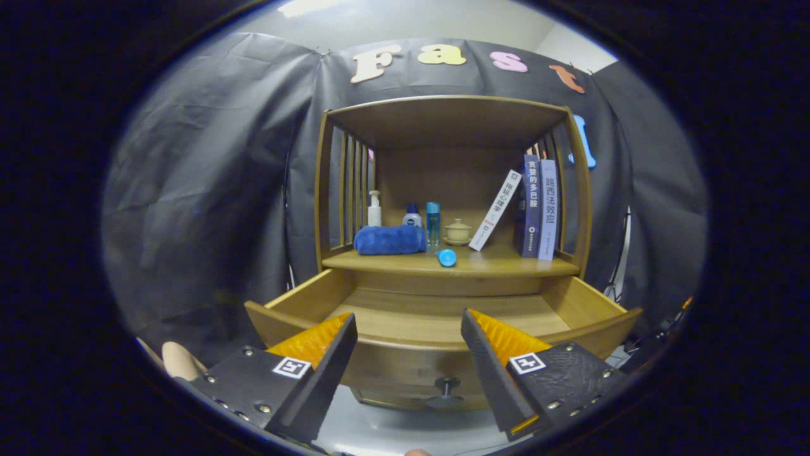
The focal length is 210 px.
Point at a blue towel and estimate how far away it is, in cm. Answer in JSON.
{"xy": [400, 239], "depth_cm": 47.0}
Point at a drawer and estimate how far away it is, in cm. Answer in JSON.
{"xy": [397, 320], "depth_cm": 36.9}
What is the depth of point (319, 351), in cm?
8.7
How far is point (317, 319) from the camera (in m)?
0.332
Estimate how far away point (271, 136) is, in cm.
57.4
